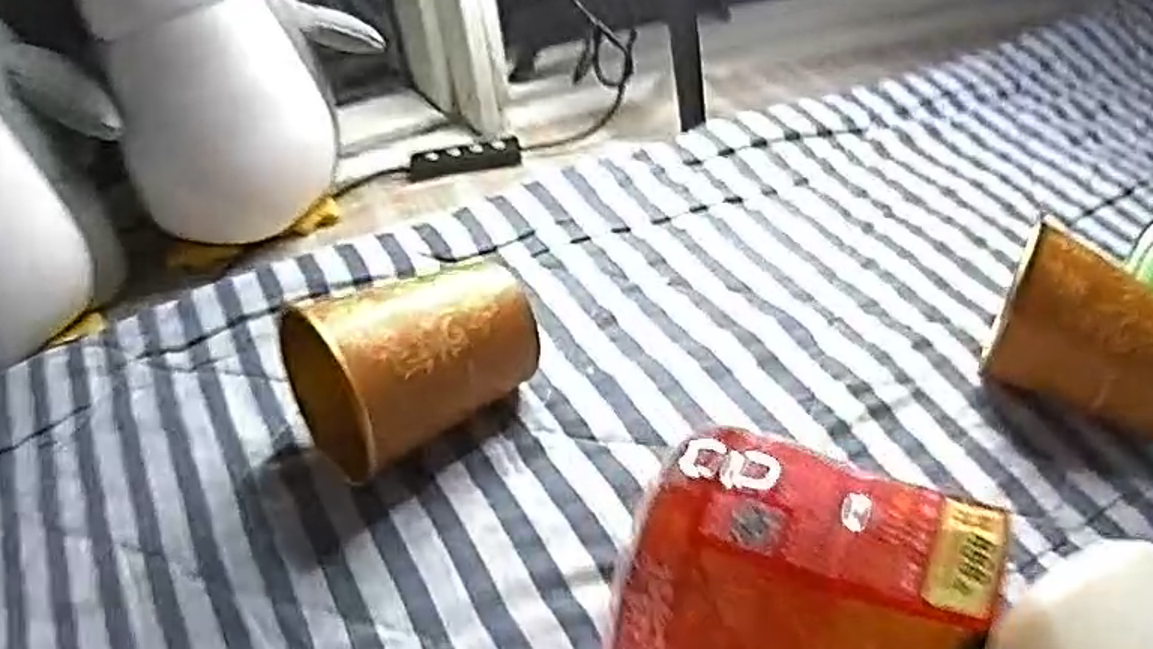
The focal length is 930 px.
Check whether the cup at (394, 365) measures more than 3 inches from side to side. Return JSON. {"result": false}
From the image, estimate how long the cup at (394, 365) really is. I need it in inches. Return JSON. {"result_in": 4.0}
